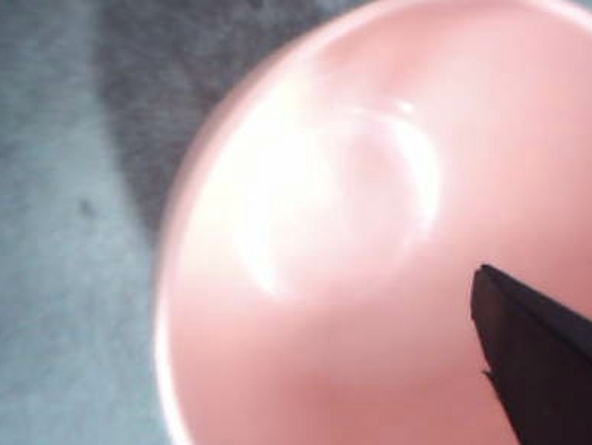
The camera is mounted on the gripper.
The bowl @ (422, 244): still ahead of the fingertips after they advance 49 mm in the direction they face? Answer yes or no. yes
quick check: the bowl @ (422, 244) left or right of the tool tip right
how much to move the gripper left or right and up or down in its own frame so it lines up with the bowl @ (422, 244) right 55 mm, down 27 mm
